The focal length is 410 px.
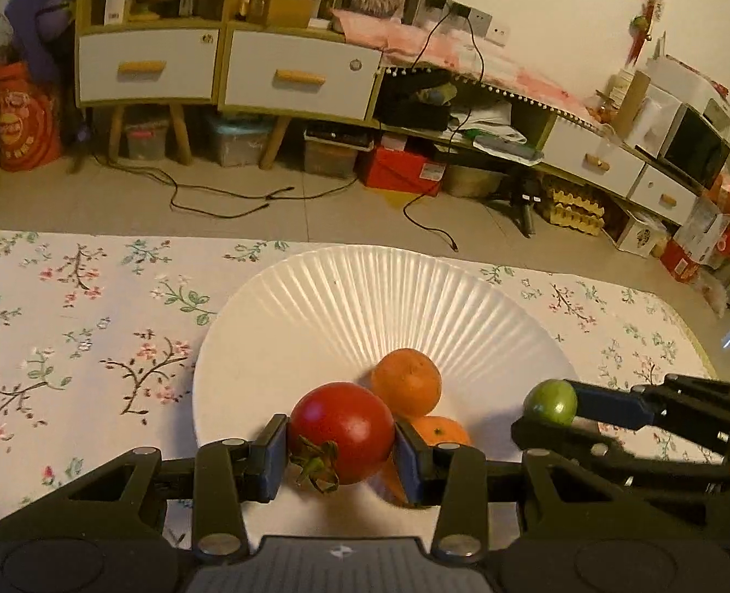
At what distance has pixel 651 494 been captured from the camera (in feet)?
0.33

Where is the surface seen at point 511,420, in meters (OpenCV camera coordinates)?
(0.085, 0.070, 0.216)

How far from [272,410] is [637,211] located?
1.67m

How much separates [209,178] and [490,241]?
78.0cm

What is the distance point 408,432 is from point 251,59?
976mm

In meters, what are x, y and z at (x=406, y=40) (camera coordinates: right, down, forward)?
(0.114, -0.655, 0.887)

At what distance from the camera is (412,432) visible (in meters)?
0.13

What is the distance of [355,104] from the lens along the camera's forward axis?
0.96 m

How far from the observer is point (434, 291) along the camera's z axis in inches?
10.09

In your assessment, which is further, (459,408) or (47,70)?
(47,70)

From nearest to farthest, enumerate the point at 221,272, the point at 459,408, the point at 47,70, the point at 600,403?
the point at 600,403 < the point at 459,408 < the point at 221,272 < the point at 47,70

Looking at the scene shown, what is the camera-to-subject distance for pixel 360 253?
247mm

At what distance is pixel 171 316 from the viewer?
22.4 cm

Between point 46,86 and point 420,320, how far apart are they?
47.49 inches

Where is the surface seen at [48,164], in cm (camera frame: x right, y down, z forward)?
(-92.8, -42.4, 89.6)

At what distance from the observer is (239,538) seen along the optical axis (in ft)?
0.19

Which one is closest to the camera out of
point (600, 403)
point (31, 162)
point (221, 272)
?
point (600, 403)

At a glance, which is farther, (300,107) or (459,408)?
(300,107)

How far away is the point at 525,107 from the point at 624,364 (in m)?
1.04

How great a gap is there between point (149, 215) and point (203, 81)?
0.36 metres

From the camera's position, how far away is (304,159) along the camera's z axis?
112.9 centimetres

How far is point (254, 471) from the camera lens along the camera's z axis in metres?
0.10

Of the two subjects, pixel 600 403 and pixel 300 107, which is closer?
pixel 600 403
